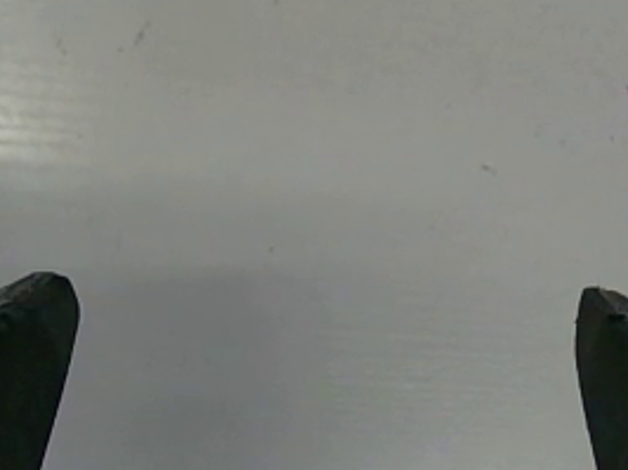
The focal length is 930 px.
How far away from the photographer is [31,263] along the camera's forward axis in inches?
12.04

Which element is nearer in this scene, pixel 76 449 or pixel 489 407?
pixel 76 449

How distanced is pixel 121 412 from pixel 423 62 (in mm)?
168

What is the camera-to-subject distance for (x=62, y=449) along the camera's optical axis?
1.024 feet

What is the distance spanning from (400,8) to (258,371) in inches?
5.70

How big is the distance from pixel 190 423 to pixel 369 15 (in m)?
0.161

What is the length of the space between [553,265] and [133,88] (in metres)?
0.181

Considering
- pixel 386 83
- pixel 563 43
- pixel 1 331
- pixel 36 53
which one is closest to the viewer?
pixel 1 331

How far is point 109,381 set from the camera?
12.46 inches

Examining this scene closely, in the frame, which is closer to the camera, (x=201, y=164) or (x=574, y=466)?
(x=201, y=164)

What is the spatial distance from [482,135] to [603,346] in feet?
0.784

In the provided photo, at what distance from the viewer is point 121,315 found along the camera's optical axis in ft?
1.039

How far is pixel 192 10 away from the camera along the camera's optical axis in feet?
1.050

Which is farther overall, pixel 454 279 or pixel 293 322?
pixel 454 279

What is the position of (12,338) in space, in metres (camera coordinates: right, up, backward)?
(-0.041, -0.014, -0.129)

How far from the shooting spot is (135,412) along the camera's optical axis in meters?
0.320

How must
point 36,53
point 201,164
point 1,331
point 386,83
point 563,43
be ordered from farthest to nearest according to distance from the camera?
point 563,43 > point 386,83 > point 201,164 > point 36,53 > point 1,331

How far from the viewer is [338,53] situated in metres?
0.340

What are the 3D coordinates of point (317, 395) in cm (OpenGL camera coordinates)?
(0.2, -5.9, -34.3)

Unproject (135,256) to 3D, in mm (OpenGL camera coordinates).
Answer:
(-60, -7, -318)

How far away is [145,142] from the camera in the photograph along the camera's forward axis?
0.317 m

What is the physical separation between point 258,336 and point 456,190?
0.314 ft

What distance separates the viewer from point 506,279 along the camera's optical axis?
0.368 meters
